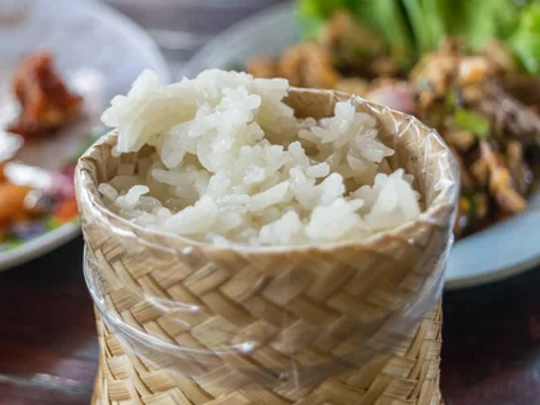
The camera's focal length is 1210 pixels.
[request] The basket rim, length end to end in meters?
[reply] 0.098 meters.
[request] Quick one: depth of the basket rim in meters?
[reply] 0.302 meters.
